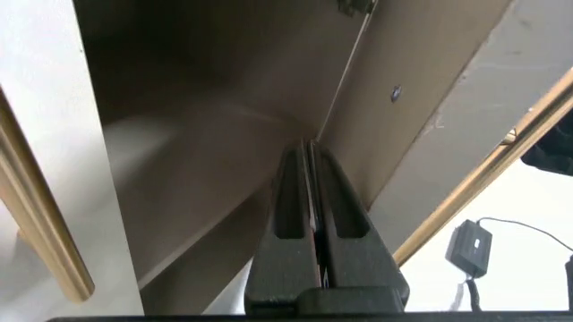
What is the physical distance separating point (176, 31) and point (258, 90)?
0.679 ft

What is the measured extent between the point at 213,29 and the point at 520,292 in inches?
42.81

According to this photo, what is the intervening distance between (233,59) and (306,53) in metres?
0.162

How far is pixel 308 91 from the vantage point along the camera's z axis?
46.6 centimetres

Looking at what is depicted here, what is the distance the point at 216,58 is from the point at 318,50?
225mm

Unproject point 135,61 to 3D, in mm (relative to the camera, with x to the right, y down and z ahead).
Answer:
(-284, -195, 545)

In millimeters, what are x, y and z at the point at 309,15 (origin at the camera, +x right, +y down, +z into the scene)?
(32, -206, 400)

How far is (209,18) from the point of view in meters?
0.514

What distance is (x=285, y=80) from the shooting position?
0.484 m

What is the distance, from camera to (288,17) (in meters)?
0.416

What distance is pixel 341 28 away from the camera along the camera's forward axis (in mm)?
391

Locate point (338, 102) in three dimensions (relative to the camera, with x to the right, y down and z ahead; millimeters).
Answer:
(77, -91, 428)

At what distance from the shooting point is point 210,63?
0.561 m

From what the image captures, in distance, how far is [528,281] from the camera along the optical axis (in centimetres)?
88.5

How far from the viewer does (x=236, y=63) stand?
0.531 m

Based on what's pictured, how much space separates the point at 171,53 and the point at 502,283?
42.91 inches

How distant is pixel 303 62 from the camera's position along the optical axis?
44.5 centimetres

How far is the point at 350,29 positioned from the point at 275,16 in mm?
116
